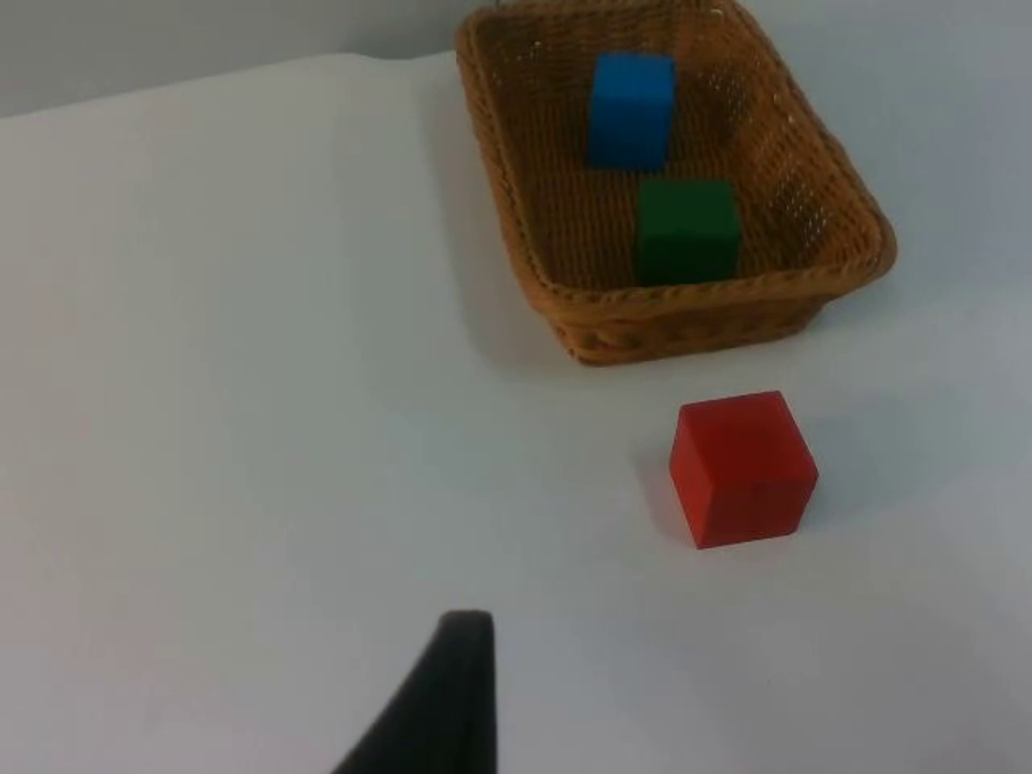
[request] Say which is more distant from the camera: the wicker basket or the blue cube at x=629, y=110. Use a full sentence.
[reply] Of the wicker basket and the blue cube at x=629, y=110, the one farther from the camera is the blue cube.
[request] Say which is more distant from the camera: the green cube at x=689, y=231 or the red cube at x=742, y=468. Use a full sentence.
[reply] Of the green cube at x=689, y=231 and the red cube at x=742, y=468, the one farther from the camera is the green cube.
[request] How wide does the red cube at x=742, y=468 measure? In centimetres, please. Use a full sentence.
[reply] For the red cube at x=742, y=468, the width is 6.8 cm.
